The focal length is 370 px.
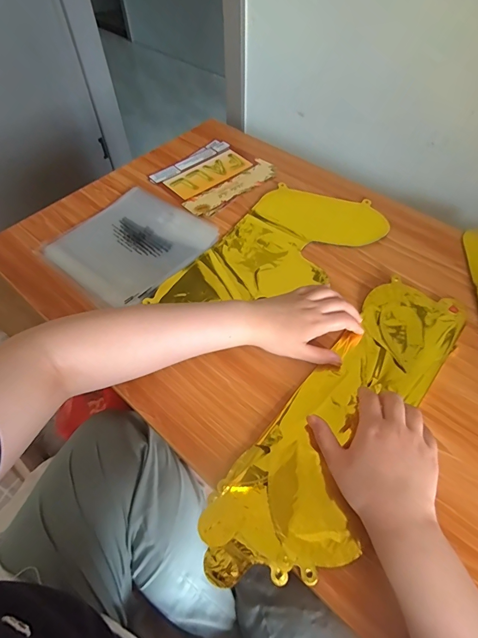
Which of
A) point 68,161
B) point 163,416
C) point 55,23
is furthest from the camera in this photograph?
point 68,161

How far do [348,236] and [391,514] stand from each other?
418 mm

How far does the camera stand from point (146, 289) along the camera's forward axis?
53.9 cm

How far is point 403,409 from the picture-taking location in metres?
0.377

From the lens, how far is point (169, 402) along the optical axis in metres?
0.438

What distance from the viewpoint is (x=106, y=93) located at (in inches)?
62.59

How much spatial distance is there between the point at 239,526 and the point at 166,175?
608 mm

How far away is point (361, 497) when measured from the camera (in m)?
0.337

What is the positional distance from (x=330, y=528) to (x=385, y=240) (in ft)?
1.426

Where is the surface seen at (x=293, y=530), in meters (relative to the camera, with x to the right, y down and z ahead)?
(0.052, 0.205, 0.354)

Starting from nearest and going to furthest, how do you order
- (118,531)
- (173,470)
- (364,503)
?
(364,503), (118,531), (173,470)

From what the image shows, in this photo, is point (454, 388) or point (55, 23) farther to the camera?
point (55, 23)

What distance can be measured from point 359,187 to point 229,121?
0.510 meters

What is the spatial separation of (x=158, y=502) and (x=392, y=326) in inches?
16.31

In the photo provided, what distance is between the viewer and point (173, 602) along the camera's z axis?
511 millimetres

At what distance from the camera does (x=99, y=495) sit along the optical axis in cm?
50.5

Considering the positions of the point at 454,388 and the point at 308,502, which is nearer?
the point at 308,502

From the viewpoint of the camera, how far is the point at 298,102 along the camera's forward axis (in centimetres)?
99.5

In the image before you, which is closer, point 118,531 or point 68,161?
point 118,531

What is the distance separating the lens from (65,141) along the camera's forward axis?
162.3 centimetres

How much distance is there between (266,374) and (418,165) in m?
0.649

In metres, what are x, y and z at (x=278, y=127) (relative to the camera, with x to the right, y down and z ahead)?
(0.114, -0.548, 1.047)

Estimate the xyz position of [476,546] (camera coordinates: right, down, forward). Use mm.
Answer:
(229, 220, 352)
